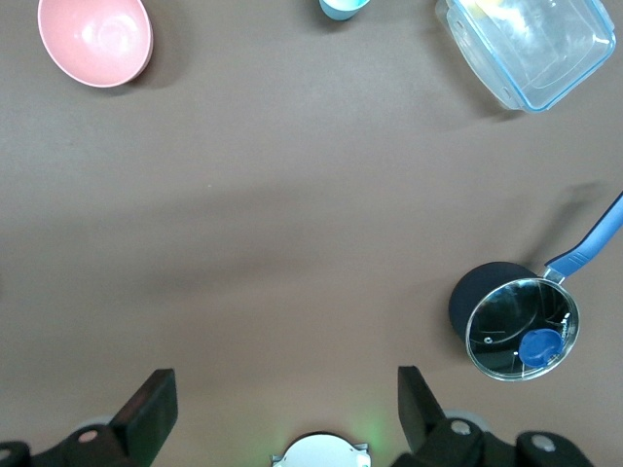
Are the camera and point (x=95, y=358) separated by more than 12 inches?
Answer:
Yes
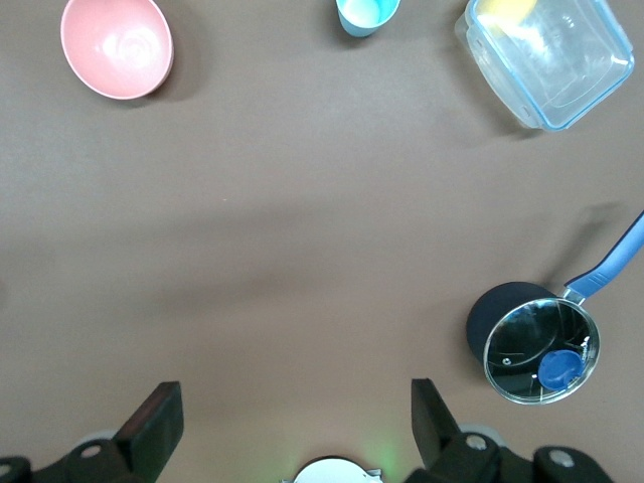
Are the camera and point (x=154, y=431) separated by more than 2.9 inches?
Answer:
Yes
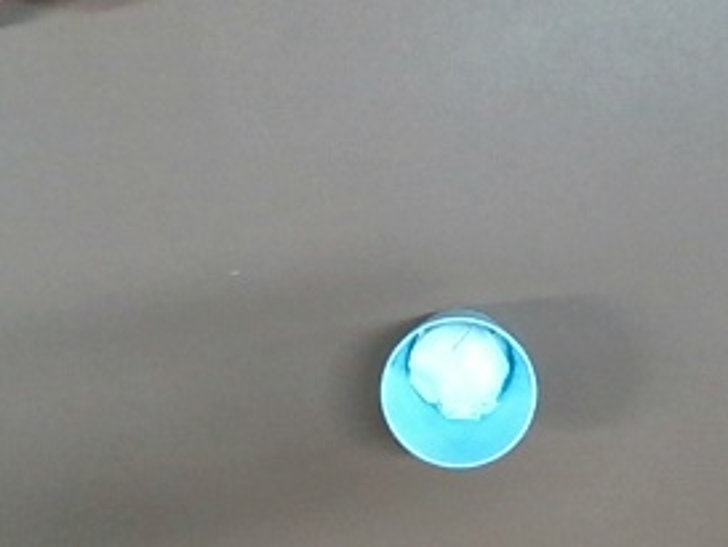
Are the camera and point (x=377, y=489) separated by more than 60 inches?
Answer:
No
